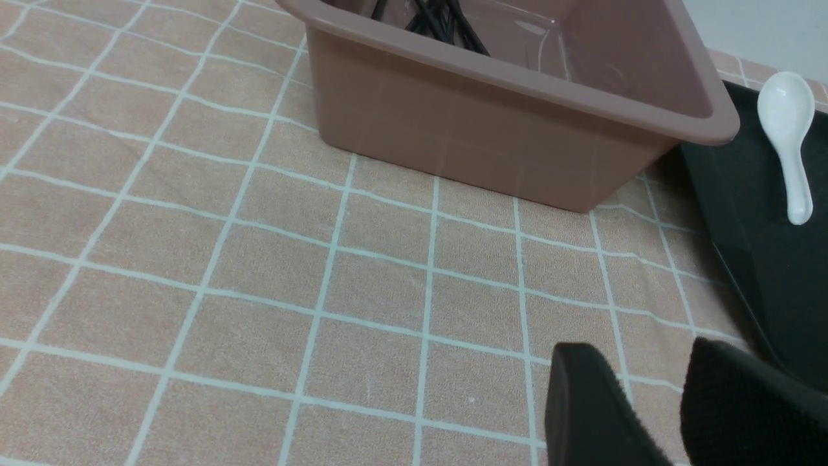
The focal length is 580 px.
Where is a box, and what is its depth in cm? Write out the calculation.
Location: (485, 142)
Edge pixels: (314, 106), (734, 106)
Apparent size = 734 - 314 = 420 px
Physical size ≈ 19.3 cm
Depth = focal length * physical size / apparent size = 580 * 19.3 / 420 = 26.7 cm
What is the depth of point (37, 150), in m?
0.246
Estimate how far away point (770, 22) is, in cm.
49.3
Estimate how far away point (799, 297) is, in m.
0.344
